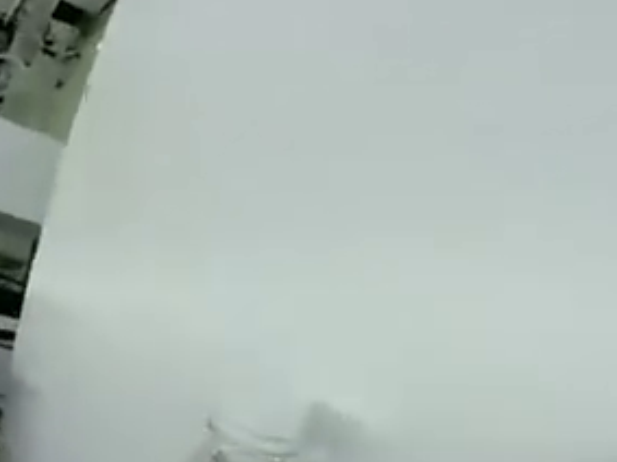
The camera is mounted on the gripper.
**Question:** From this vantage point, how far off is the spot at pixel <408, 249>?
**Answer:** 17.1 cm.

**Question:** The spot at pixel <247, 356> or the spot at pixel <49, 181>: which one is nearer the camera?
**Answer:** The spot at pixel <247, 356>.

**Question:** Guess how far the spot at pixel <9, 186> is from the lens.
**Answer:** 154.5 cm.

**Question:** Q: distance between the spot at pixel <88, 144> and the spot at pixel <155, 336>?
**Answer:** 27.1 cm.

